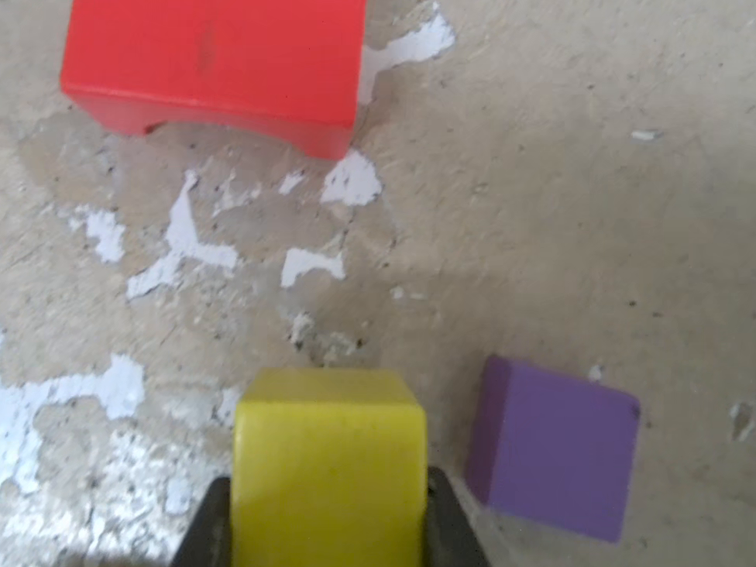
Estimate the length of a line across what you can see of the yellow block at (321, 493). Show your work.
Physical span ≈ 3.0 cm
Endpoints: (232, 492), (425, 496)
Span in the image = √((425 - 232)² + (496 - 492)²) = 193 px
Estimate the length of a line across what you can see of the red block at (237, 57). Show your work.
Physical span ≈ 5.9 cm
Endpoints: (67, 36), (359, 72)
Span in the image = √((359 - 67)² + (72 - 36)²) = 294 px
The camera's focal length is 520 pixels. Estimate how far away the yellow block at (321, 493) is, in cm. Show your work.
Depth = focal length × physical span / span in the image = 520 × 3.0 / 193 = 8.1 cm
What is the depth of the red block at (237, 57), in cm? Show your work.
Depth = focal length × physical span / span in the image = 520 × 5.9 / 294 = 10.4 cm
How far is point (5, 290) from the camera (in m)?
0.13
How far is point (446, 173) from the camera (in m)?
0.14
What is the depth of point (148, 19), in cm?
10.7
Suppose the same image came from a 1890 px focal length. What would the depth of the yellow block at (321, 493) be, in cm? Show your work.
Depth = focal length × physical span / span in the image = 1890 × 3.0 / 193 = 29.4 cm
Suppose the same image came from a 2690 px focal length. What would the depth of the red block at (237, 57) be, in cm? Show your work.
Depth = focal length × physical span / span in the image = 2690 × 5.9 / 294 = 54.0 cm
